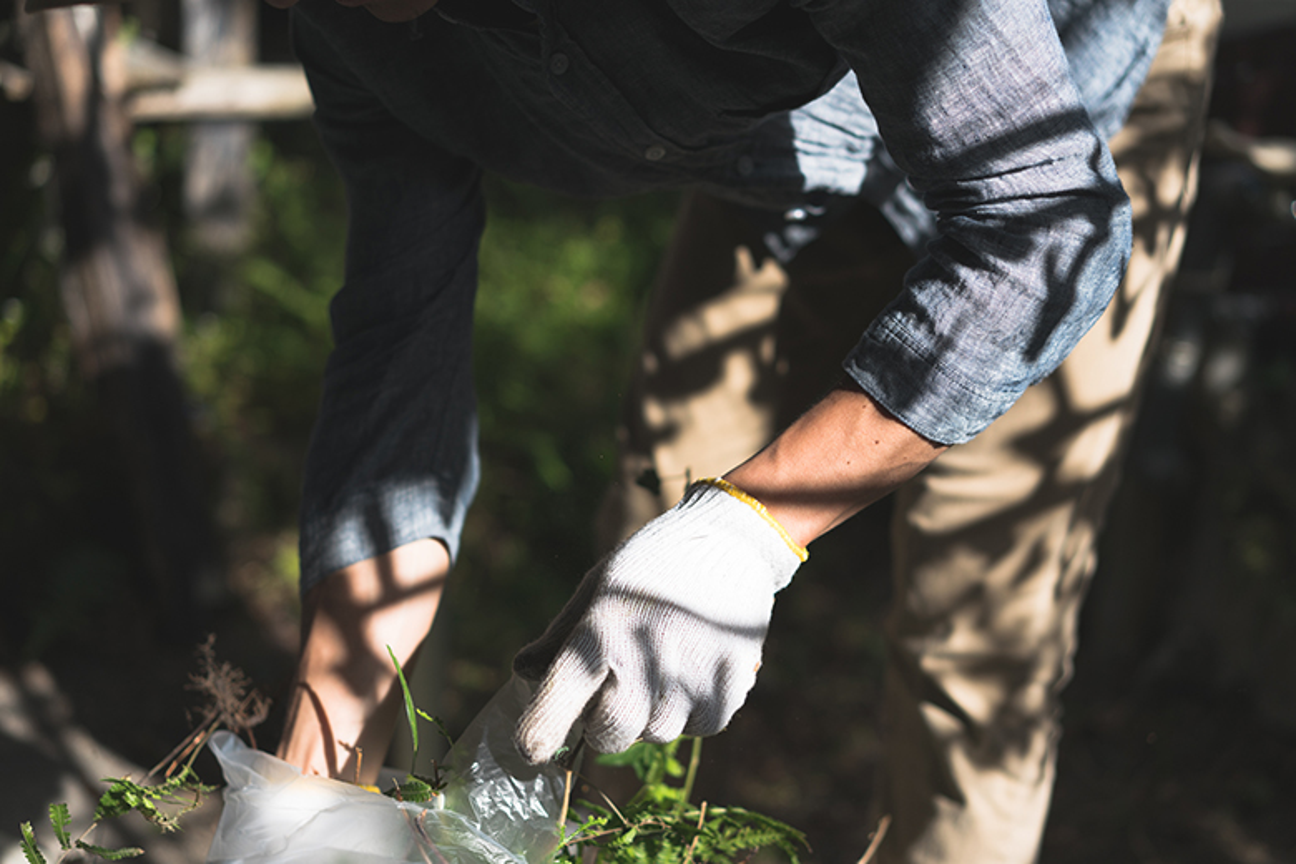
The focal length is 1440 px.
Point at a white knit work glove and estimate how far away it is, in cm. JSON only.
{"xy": [660, 630], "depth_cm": 75.9}
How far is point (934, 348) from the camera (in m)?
0.741
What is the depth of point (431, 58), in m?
0.921
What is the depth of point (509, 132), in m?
0.964
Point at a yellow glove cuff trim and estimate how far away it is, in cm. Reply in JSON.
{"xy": [758, 510], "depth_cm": 77.7}
